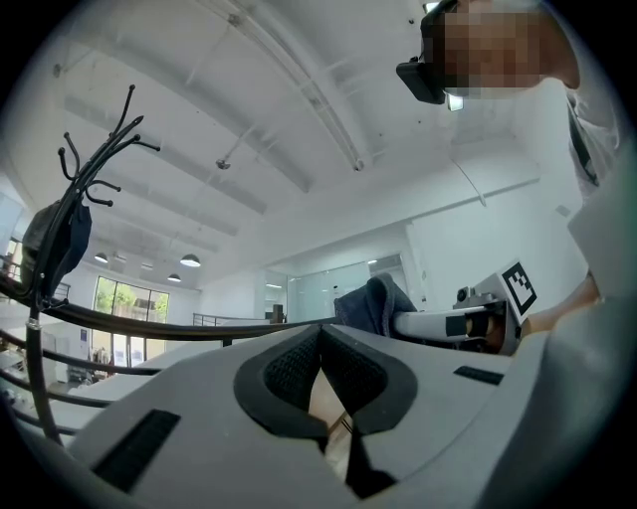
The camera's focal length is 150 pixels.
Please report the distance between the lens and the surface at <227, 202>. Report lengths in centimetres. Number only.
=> 402.1
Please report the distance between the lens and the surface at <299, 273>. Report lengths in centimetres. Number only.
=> 602.6
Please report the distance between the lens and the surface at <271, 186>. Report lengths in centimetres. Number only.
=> 378.1
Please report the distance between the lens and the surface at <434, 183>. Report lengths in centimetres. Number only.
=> 226.6
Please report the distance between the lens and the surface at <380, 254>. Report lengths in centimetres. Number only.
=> 487.4
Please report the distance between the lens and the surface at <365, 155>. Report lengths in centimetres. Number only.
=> 281.4
